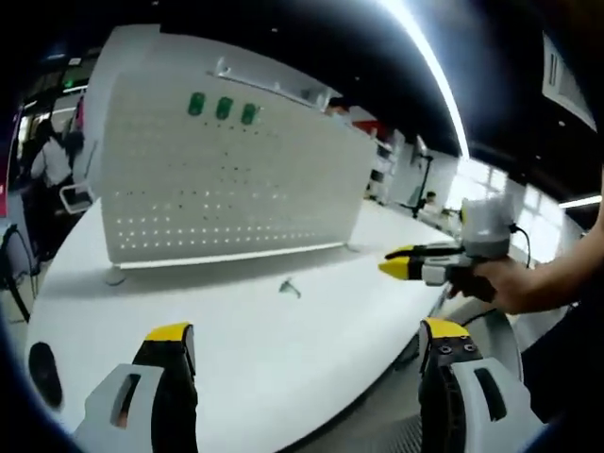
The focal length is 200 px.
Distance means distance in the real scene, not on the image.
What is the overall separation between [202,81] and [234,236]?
0.33m

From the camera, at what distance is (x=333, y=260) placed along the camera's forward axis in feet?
1.86

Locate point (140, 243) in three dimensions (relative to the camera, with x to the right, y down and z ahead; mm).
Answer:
(-315, 23, 288)

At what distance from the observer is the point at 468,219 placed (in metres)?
0.17

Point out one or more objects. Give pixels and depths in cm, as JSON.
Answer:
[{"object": "white pegboard", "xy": [227, 179], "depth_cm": 36.2}, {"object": "white bench", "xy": [236, 310], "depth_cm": 30.1}, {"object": "small green hook", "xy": [292, 286], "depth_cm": 40.8}]

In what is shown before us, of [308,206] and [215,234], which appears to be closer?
[215,234]

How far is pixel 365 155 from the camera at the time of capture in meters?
0.58

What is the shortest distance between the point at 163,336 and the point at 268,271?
364 millimetres

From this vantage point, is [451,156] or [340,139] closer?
[340,139]

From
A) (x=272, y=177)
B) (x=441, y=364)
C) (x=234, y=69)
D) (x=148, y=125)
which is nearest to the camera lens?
(x=441, y=364)

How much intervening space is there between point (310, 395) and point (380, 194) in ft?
13.66

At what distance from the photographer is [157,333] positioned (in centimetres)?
7.6

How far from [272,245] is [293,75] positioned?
3.19 metres

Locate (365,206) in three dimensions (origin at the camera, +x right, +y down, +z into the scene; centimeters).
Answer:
(52.6, -21.6, 168.2)

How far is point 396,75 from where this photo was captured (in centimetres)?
226.4

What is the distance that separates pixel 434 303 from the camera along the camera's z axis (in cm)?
44.5

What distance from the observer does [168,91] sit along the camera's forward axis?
0.698 feet

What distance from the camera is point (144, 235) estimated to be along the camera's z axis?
0.29 m
